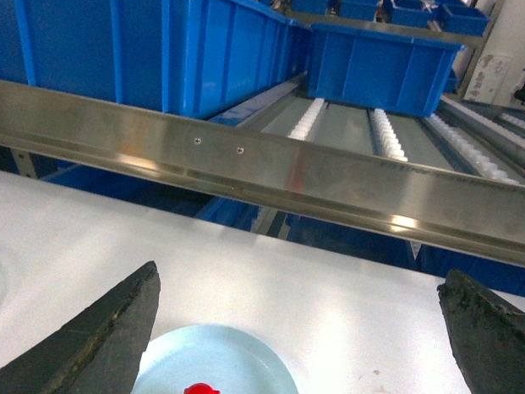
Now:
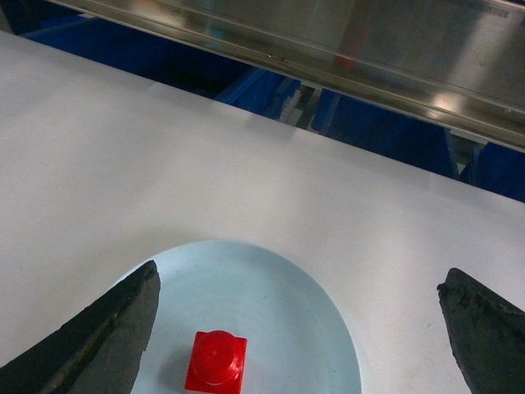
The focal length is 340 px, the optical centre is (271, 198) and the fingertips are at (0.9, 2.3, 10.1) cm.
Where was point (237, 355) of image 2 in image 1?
out of view
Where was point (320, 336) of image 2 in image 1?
[277, 390]
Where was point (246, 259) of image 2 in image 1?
[220, 337]
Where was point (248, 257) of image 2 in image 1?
[221, 336]
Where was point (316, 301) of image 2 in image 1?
[272, 364]
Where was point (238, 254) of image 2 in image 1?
[214, 334]
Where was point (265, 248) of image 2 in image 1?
[233, 327]
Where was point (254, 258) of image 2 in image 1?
[226, 336]
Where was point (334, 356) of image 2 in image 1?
out of view
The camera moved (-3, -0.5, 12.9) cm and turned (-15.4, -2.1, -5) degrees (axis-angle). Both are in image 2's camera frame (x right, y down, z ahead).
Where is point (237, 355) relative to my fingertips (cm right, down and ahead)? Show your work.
In image 1: out of view, so can't triangulate
Depth by eye ~ 19.5 cm
Right of the camera = (x - centre x) * depth / focal length = (237 - 271) * 19.5 / 340 = -1.9 cm
Down from the camera = (y - centre y) * depth / focal length = (355 - 198) * 19.5 / 340 = 9.0 cm
Offset = (right, down, depth) - fingertips = (-1.9, 9.0, 19.5) - (0.9, 2.3, 10.1) = (-2.8, 6.7, 9.4) cm
Would the fingertips close on that exact spot? no
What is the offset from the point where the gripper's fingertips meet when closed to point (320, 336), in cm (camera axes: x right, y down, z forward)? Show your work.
In image 1: (277, 390)
Lens distortion: small
Corrected for the turn = (277, 390) rotated by (15.4, 2.1, 5) degrees = (277, 284)
Shift in y = 284 - 336 = -52 px
Pixels from centre = 284 - 198 = 86 px
Depth = (focal length * move down - pixels from centre * move ahead) / shift = (340 * (-0.5) - 86 * 12.9) / (-52) = (-170 - 1109.4) / (-52) = -1279.4 / (-52) = 24.6 cm
Right of the camera = (x - centre x) * depth / focal length = (320 - 271) * 24.6 / 340 = 3.5 cm
Down from the camera = (y - centre y) * depth / focal length = (336 - 198) * 24.6 / 340 = 10.0 cm
Offset = (right, down, depth) - fingertips = (3.5, 10.0, 24.6) - (0.9, 2.3, 10.1) = (2.6, 7.7, 14.5) cm
Would the fingertips close on that exact spot? no
